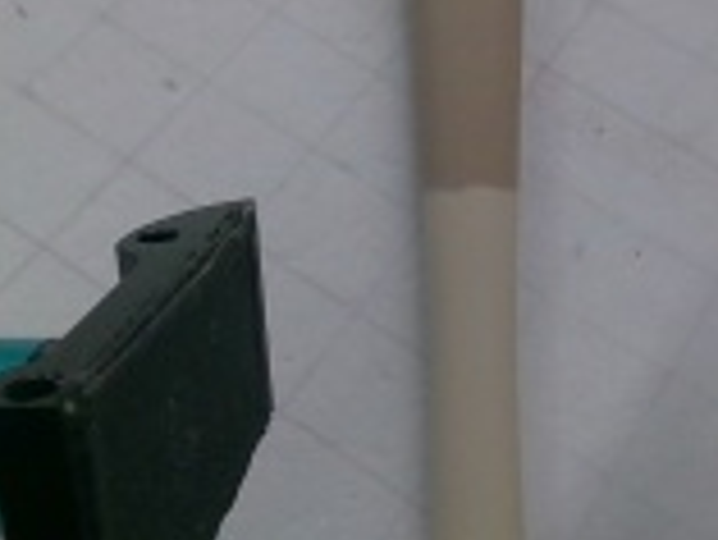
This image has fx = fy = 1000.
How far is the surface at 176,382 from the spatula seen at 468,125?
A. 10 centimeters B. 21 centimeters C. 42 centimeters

A. 10 centimeters

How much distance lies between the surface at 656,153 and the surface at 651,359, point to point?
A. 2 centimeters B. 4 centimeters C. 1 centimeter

B. 4 centimeters

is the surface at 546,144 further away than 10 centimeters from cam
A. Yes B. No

A. Yes

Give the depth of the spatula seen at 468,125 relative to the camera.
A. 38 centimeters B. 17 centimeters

B. 17 centimeters

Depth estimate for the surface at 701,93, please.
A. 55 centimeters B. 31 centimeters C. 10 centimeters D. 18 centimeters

D. 18 centimeters

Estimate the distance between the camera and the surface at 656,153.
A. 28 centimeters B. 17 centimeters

B. 17 centimeters

